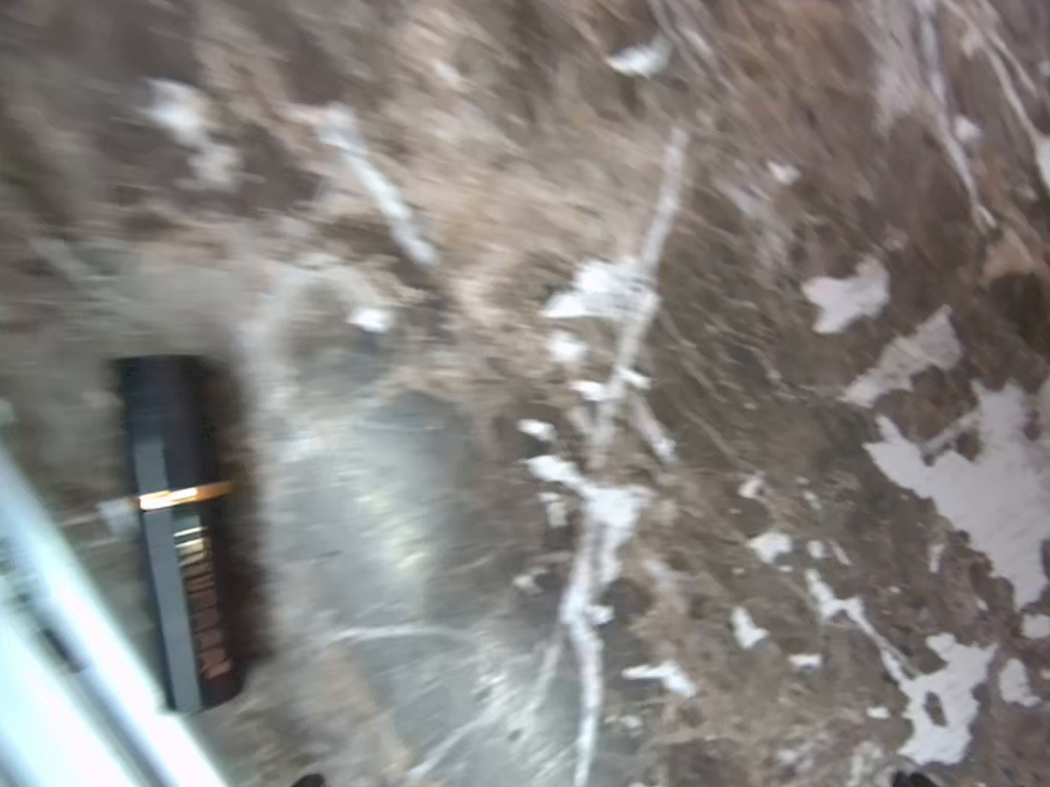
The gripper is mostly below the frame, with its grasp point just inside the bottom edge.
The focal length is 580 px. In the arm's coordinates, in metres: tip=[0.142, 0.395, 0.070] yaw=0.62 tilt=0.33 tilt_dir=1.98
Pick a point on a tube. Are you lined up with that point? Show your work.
Tube: at (184, 526)
Going straight down, the gripper lands at: (592, 589)
Error right in the picture ≈ -0.101 m
Error up in the picture ≈ 0.020 m
Picture right, in the arm's axes = (cos(yaw), sin(yaw)) = (cos(0.62), sin(0.62)) = (0.814, 0.581)
Picture up, in the arm's axes = (-sin(yaw), cos(yaw)) = (-0.581, 0.814)
Move = error right · picture right + error up · picture up = -0.101 · (0.814, 0.581) + 0.020 · (-0.581, 0.814) = (-0.094, -0.042) m
New position = tip + move = (0.142, 0.395) + (-0.094, -0.042) = (0.048, 0.353) m
Distance to move = √((-0.094)² + (-0.042)²) = 0.103 m
Lined up (within 0.02 m)? 0.103 ≥ 0.02, so no
